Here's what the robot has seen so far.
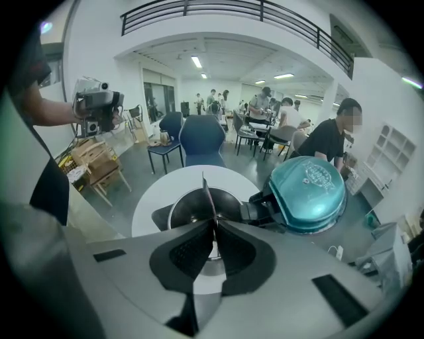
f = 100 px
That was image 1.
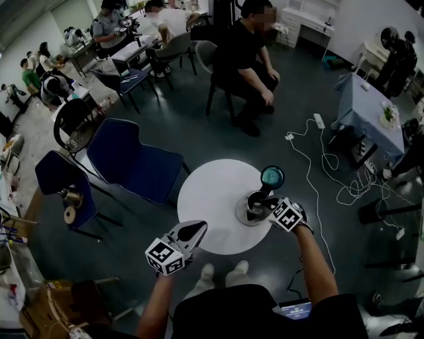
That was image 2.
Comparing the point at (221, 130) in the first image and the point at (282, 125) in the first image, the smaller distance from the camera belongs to the point at (221, 130) in the first image.
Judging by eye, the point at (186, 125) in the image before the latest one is 95.4 centimeters from the camera.
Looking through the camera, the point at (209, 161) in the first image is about 106.9 centimeters away.
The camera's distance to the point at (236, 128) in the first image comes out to 183.4 centimeters.
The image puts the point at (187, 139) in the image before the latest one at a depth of 101.9 centimeters.
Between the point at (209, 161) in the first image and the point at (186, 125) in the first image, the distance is 44.1 centimeters.
